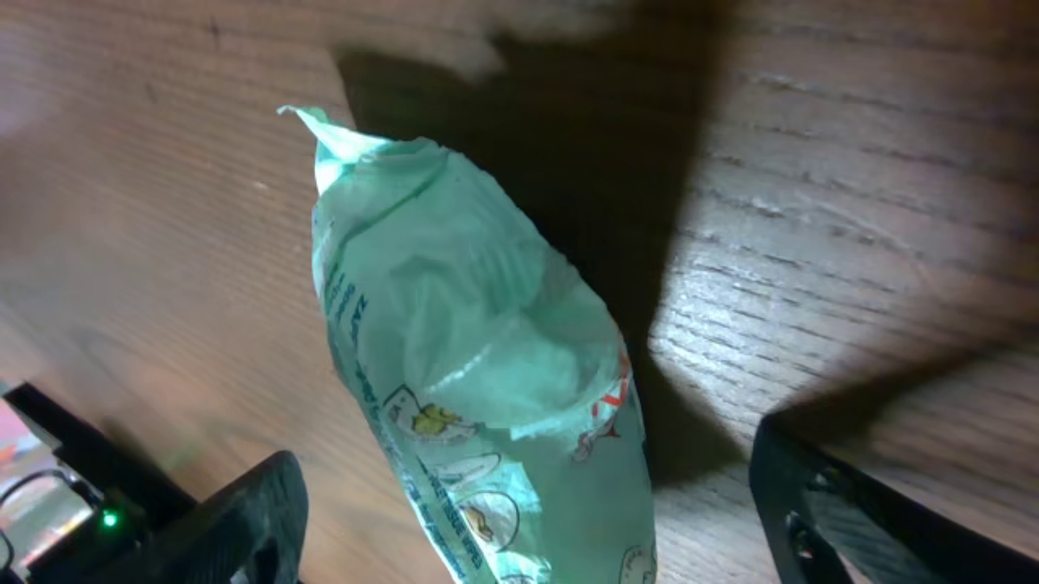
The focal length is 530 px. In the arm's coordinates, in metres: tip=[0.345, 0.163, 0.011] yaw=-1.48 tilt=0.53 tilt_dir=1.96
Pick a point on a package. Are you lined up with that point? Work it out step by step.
Package: pixel (478, 343)
Spot straight below the gripper: (513, 482)
Offset right in the picture: about -0.003 m
Offset up in the picture: about 0.035 m
Picture right, in the arm's axes = (cos(yaw), sin(yaw)) = (cos(-1.48), sin(-1.48)) = (0.091, -0.996)
Picture up, in the arm's axes = (-sin(yaw), cos(yaw)) = (0.996, 0.091)
Move = offset right * picture right + offset up * picture up = -0.003 * (0.091, -0.996) + 0.035 * (0.996, 0.091) = (0.035, 0.006) m
Target = tip + move = (0.345, 0.163) + (0.035, 0.006) = (0.380, 0.169) m
Length of the move = sqrt(0.035^2 + 0.006^2) = 0.036 m
Lined up (within 0.02 m)? 0.036 >= 0.02, so no
